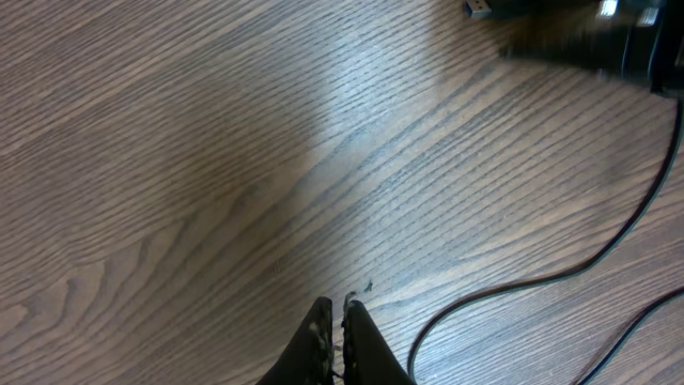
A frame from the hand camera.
Query: Determine whether the spot at pixel (313, 71) or the spot at pixel (438, 304) is closer to the camera.
Result: spot at pixel (313, 71)
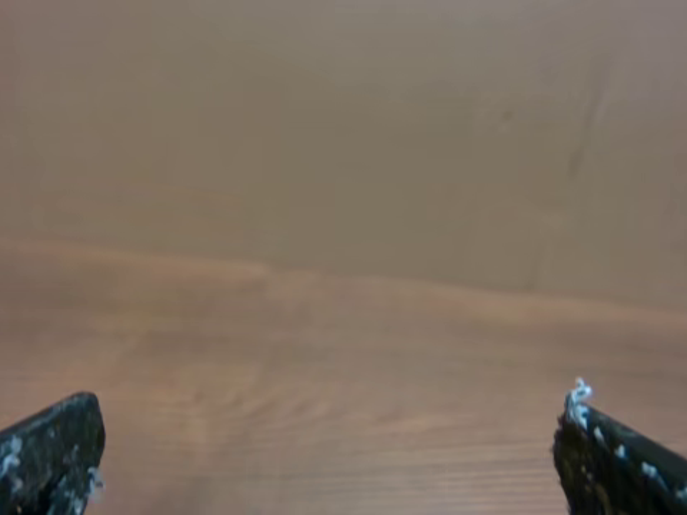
Query: Determine whether the spot at pixel (471, 76) or the spot at pixel (387, 444) is closer to the camera.
Result: spot at pixel (387, 444)
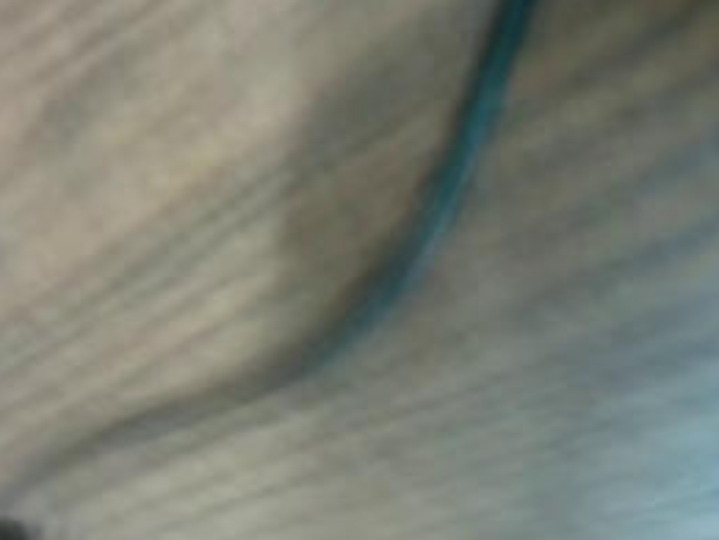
Query: Determine whether the spot at pixel (595, 364) or the spot at pixel (659, 59) is closer to the camera.
Result: spot at pixel (659, 59)
